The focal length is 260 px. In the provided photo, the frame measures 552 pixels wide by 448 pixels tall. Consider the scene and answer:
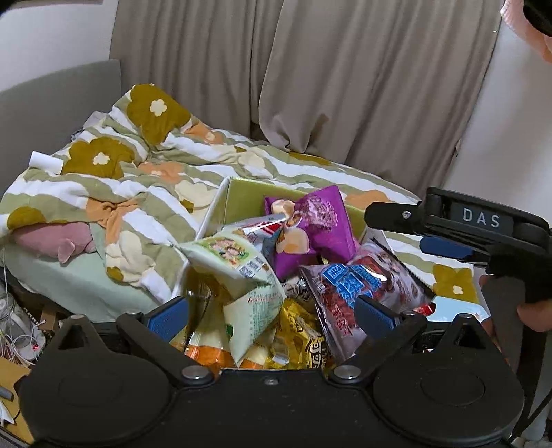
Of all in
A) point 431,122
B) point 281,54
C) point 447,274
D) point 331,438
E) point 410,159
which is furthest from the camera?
point 410,159

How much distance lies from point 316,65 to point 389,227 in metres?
1.236

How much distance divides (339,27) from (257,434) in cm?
143.5

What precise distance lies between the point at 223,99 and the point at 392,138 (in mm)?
1025

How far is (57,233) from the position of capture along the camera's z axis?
516 millimetres

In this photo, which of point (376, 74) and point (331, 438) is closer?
point (331, 438)

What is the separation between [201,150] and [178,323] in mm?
1015

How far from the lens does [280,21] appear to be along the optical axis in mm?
910

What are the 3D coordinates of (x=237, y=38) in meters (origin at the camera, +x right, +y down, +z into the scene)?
(-0.188, -1.087, 1.079)

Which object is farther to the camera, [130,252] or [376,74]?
[376,74]

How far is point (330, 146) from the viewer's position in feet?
4.513

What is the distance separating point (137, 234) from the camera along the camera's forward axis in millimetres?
590

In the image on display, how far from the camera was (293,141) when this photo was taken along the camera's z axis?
1.351 m

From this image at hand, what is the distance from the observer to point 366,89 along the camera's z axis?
1.148 m

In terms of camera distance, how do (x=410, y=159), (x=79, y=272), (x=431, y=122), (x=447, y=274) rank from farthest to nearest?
(x=410, y=159)
(x=431, y=122)
(x=447, y=274)
(x=79, y=272)

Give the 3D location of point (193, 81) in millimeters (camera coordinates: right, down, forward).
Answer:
(-468, -933, 1280)

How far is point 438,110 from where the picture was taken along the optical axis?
3.732 feet

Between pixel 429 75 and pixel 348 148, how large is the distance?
0.685 metres

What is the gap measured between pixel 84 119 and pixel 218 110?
0.786 meters

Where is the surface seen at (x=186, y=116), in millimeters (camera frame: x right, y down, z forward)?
(-401, -567, 1063)

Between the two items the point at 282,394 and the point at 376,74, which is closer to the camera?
the point at 282,394

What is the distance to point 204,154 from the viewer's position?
101.1 centimetres

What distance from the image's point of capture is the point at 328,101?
3.833 feet
